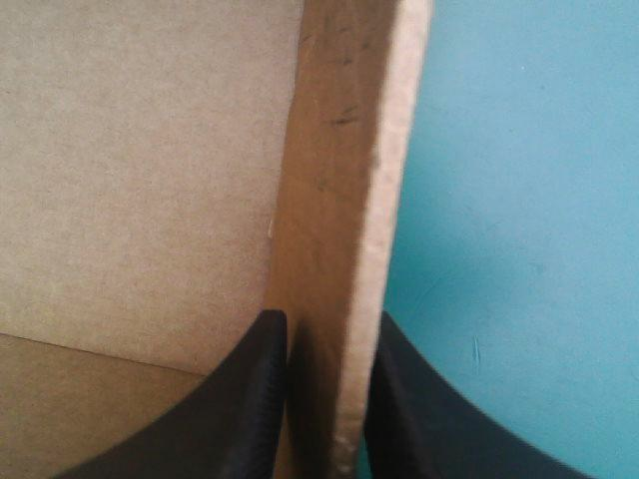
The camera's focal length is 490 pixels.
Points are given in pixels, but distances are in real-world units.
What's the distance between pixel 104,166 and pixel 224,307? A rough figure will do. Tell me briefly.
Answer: distance from pixel 104,166 to pixel 224,307 is roughly 7 centimetres
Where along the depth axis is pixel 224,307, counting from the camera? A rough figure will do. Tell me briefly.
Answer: Along the camera's viewing axis, pixel 224,307 is 19 centimetres out.
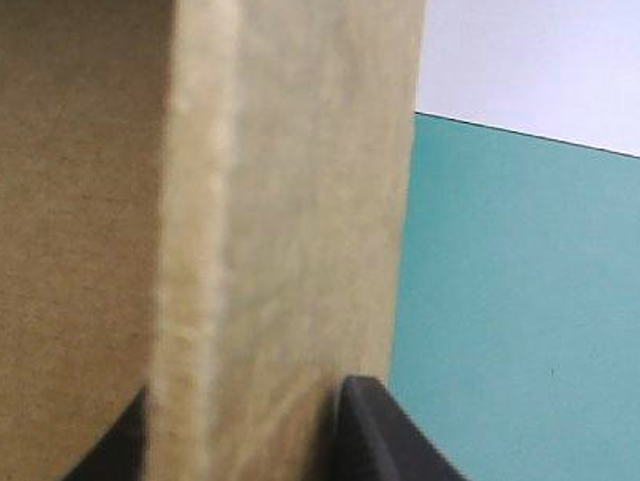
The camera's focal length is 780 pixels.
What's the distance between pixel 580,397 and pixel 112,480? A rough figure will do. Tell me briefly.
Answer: distance from pixel 580,397 to pixel 112,480 is roughly 51 centimetres
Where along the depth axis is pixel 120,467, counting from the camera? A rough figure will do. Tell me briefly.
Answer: Along the camera's viewing axis, pixel 120,467 is 9 centimetres out.
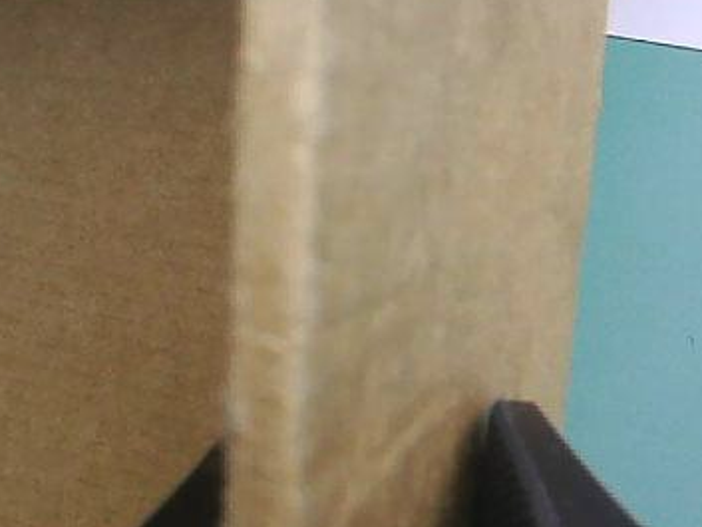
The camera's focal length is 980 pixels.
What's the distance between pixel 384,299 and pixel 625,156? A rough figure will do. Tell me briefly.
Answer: distance from pixel 384,299 to pixel 625,156 is roughly 57 centimetres
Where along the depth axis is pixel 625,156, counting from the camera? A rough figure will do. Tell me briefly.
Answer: Along the camera's viewing axis, pixel 625,156 is 62 centimetres out.
